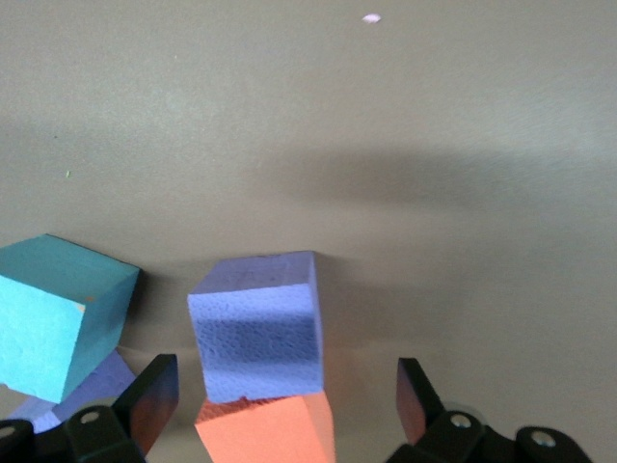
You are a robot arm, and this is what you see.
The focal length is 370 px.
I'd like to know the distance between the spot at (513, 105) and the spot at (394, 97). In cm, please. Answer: 6.9
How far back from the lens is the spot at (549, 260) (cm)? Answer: 23.5
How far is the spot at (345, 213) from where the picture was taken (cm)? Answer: 22.7
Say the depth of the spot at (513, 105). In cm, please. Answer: 21.3
